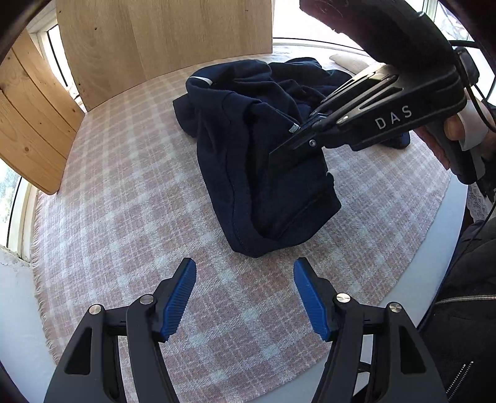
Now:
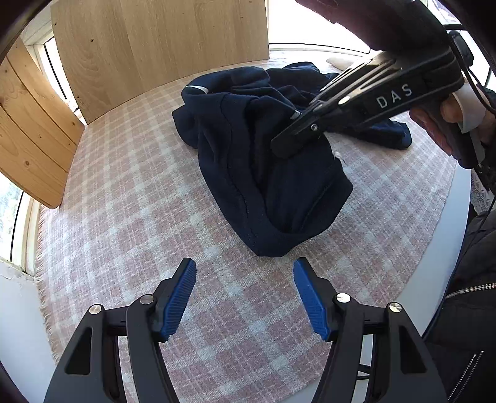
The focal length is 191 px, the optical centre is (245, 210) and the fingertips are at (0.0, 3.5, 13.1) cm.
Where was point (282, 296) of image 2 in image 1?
[275, 285]
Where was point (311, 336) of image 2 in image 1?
[302, 327]
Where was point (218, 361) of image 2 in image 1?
[209, 348]
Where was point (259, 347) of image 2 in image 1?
[251, 335]
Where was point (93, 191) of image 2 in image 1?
[91, 177]
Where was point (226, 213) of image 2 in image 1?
[220, 204]
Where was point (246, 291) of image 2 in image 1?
[239, 279]
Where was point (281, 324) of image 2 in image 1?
[273, 313]
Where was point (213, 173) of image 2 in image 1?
[210, 163]
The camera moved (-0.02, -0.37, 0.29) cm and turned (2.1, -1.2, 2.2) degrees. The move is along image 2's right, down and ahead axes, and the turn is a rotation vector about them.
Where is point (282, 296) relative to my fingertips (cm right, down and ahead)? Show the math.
Same point in image 1: (275, 285)
Lens distortion: small
Without the rotation = (275, 285) rotated by (-2.1, 1.2, -2.2) degrees = (283, 292)
Shift in y = 292 − 296 = -4 px, too small to triangulate
Depth ≈ 14.4 cm
Right of the camera ≈ 3.1 cm
Down from the camera ≈ 7.1 cm
From the fingertips = (right, down, depth) − fingertips = (3.1, 7.1, 14.4) − (0.0, 3.5, 13.1) = (3.1, 3.6, 1.3) cm
Would the fingertips close on that exact spot? no
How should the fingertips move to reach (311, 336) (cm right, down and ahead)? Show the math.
Same point in image 1: (302, 327)
Lens distortion: too large to triangulate
Depth ≈ 12.4 cm
Right of the camera ≈ 5.4 cm
Down from the camera ≈ 10.4 cm
From the fingertips = (right, down, depth) − fingertips = (5.4, 10.4, 12.4) − (0.0, 3.5, 13.1) = (5.4, 6.9, -0.7) cm
Would the fingertips close on that exact spot? no
